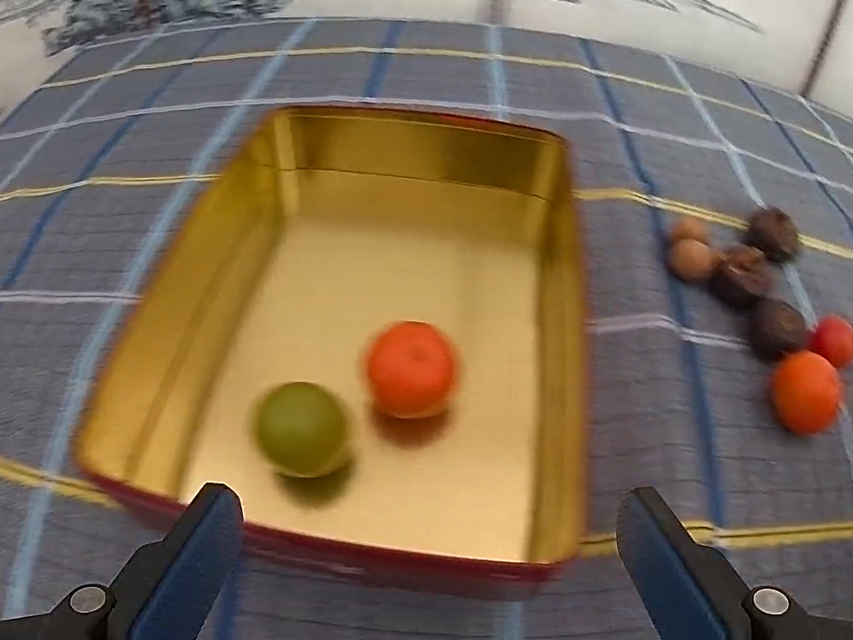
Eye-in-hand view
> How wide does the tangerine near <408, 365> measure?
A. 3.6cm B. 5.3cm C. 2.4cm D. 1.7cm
A
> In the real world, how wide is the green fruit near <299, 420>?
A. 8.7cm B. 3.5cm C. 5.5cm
B
